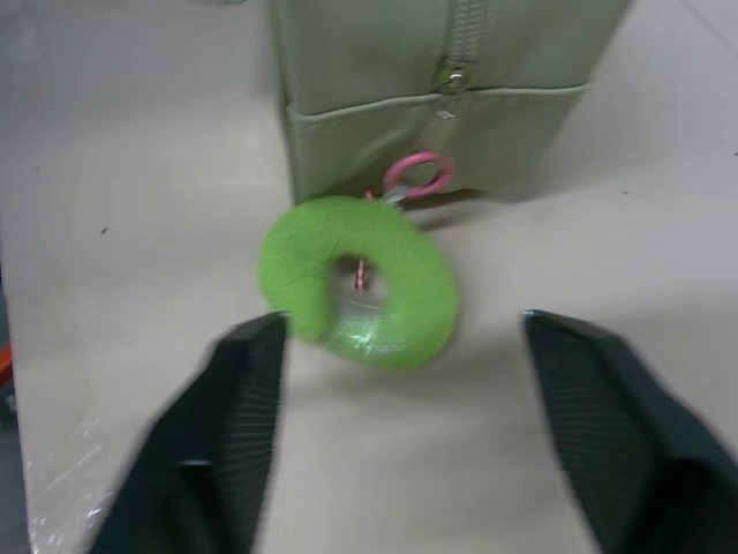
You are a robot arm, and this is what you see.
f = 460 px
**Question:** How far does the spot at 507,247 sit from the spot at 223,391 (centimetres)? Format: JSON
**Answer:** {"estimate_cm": 14.3}

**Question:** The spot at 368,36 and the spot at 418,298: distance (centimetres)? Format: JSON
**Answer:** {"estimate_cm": 8.3}

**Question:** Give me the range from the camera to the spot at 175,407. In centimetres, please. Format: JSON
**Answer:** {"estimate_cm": 6.6}

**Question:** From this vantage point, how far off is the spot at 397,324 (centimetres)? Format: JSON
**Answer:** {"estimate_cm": 15.7}

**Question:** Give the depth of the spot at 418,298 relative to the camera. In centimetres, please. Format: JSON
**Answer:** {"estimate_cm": 16.0}

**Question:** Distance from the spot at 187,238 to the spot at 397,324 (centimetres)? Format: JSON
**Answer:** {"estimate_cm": 9.4}

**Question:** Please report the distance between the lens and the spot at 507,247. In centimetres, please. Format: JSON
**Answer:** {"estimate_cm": 18.4}

